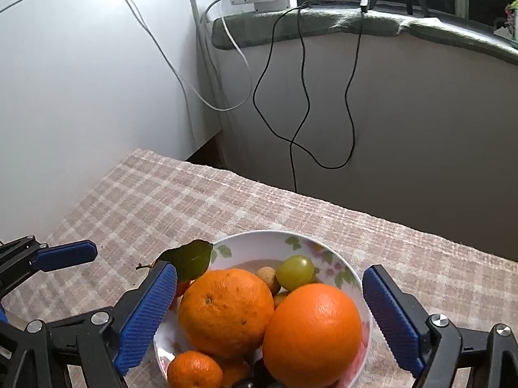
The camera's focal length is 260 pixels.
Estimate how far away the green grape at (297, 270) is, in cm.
21.4
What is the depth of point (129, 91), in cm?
43.9
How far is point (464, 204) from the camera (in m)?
0.465
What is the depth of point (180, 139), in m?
0.605
